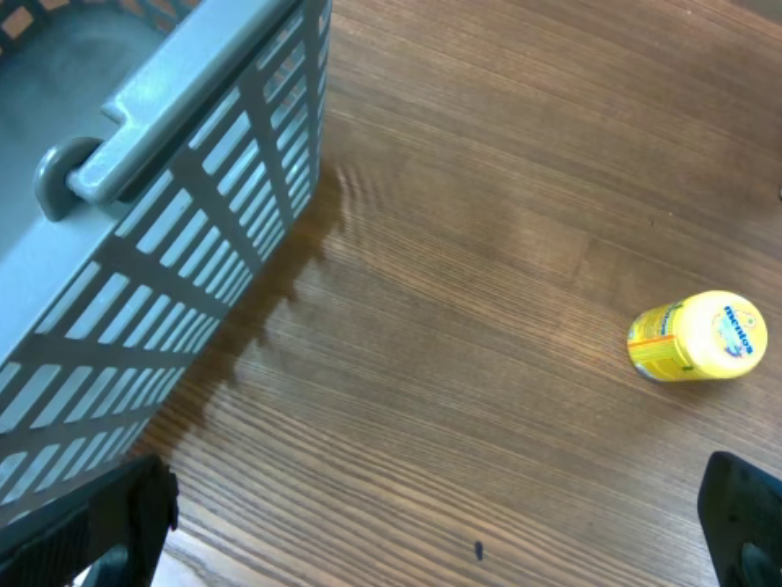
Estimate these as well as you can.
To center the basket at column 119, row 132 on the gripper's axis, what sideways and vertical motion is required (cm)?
The offset is 7.1 cm left and 5.3 cm up.
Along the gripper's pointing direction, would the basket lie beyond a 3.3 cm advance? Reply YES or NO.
YES
